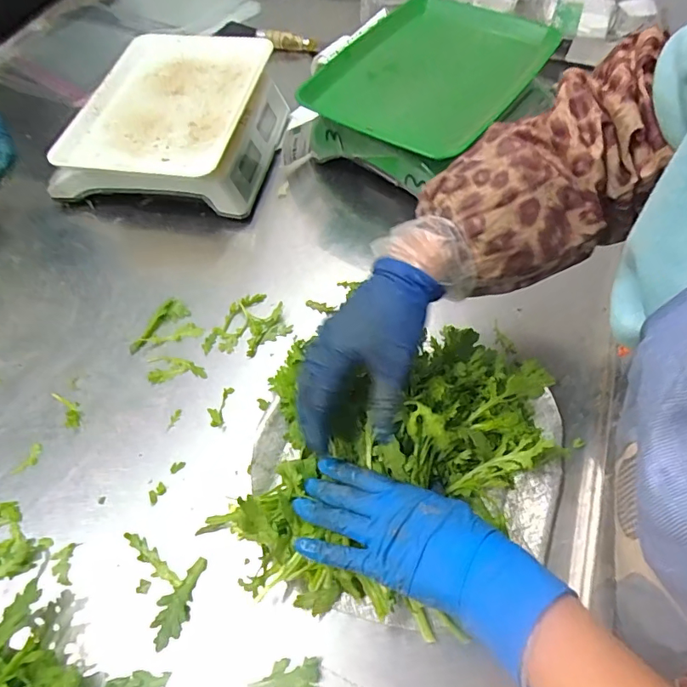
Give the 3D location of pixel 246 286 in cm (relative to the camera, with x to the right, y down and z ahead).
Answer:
(-11.2, -6.6, 55.0)

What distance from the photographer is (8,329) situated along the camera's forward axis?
54.3 cm

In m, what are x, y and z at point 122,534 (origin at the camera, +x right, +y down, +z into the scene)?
(-0.193, 0.166, 0.414)

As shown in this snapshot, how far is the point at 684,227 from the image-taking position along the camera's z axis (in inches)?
10.36

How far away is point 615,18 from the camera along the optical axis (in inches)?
26.96

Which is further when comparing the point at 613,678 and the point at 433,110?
the point at 433,110

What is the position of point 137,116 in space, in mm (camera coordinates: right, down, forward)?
(-255, -281, 593)

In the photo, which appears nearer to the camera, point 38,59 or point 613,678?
point 613,678

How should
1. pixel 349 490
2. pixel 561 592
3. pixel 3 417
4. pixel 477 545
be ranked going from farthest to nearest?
pixel 3 417, pixel 349 490, pixel 477 545, pixel 561 592

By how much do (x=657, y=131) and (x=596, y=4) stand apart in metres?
0.561

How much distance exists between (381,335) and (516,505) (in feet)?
0.689

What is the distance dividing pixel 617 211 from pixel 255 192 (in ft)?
1.374

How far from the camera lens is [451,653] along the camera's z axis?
360mm

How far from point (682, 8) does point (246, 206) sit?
34.64 inches

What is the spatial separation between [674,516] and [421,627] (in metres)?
0.226

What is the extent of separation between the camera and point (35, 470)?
455 mm

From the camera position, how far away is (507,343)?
501 mm

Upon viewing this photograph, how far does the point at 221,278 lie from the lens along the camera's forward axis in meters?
0.565

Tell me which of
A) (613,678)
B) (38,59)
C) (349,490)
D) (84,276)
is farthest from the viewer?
(38,59)

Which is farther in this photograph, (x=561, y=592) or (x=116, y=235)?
(x=116, y=235)

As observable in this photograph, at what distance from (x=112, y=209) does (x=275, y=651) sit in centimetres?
53.8

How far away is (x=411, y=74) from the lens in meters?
0.595

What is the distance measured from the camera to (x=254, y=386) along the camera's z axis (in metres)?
0.490
